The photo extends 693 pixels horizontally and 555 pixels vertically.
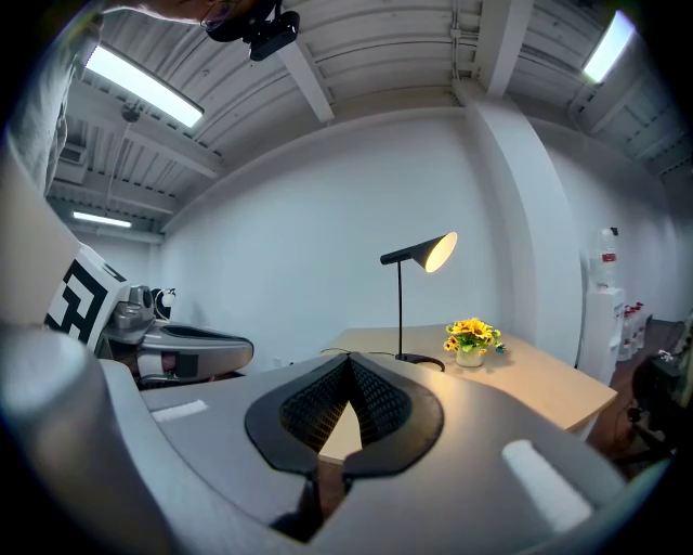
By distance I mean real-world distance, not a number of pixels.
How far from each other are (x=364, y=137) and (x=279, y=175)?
3.046ft

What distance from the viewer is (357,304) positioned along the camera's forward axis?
121.4 cm

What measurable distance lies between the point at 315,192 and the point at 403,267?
99.1 cm

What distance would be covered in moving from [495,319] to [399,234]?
93.8 centimetres

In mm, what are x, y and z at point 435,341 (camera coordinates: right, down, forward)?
(455, 351, 750)

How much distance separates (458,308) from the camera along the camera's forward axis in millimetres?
993

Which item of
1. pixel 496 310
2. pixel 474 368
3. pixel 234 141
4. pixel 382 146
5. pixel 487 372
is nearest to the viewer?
pixel 487 372

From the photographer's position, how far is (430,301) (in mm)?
1056

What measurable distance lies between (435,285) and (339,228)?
843mm

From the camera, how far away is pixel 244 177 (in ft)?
5.50

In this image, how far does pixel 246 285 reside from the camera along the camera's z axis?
5.211 ft

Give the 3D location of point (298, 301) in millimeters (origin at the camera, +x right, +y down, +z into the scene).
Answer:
(-429, 241, 1375)

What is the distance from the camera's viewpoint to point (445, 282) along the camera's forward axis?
103.0cm

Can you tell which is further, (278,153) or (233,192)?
(233,192)

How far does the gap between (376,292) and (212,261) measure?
2.13 metres

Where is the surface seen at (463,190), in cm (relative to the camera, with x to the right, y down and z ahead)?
(87.4, -63.2, 99.8)

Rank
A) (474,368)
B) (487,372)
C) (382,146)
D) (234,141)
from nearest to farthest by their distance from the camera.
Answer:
(487,372) → (474,368) → (382,146) → (234,141)

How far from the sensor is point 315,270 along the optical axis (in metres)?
1.33

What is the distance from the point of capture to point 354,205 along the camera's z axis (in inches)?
49.12

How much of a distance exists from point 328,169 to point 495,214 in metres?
1.42

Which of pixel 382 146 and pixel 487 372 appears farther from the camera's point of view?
pixel 382 146

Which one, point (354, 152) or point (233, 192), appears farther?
point (233, 192)

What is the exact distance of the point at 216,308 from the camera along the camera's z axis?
178.2 centimetres
